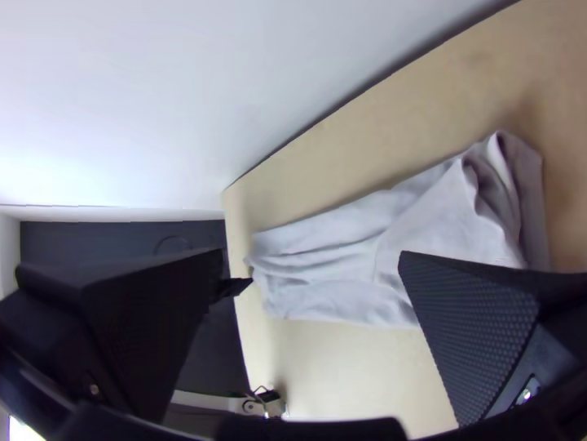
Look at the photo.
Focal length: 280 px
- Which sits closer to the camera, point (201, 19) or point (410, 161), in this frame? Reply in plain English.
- Point (201, 19) is closest.
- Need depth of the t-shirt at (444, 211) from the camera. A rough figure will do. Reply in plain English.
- Estimated at 27 centimetres.
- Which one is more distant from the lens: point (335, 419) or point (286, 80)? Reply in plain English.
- Point (335, 419), it's more distant.
